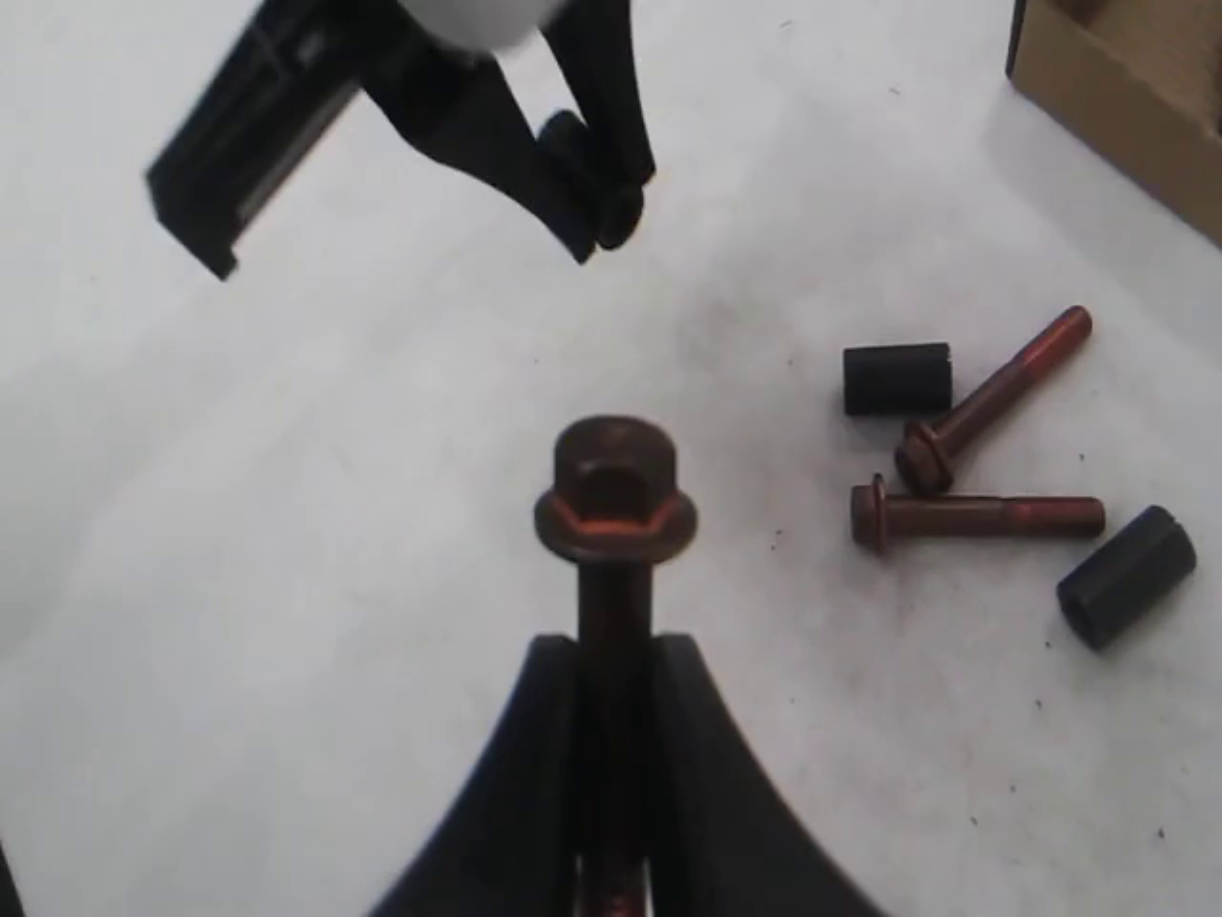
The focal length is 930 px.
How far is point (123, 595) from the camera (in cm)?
32.2
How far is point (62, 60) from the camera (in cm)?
43.4
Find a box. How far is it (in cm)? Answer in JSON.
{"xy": [1127, 71], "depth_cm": 27.9}
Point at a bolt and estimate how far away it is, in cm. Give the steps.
Pixel: (927, 453)
Edges: (905, 481), (1053, 321)
Apparent span = √((1053 − 905)² + (481 − 321)²) = 218 px
Actual span ≈ 6.8 cm
Distance from the camera = focal length × actual span / apparent span = 930 × 6.8 / 218 = 29.0 cm
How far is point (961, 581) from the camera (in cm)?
26.4
